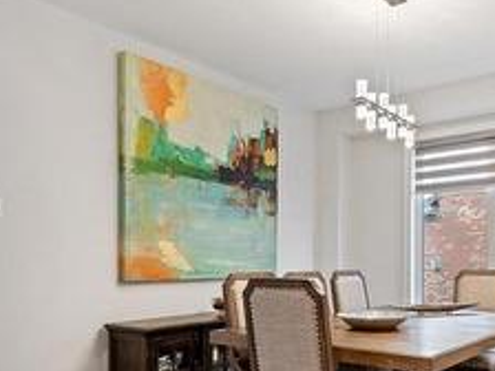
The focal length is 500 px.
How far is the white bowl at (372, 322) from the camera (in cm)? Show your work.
Edges: (339, 319), (406, 319)
Actual span: about 32.5 cm
Apparent span = 406 - 339 = 67 px
Depth = focal length * actual span / apparent span = 500 * 32.5 / 67 = 242.5 cm
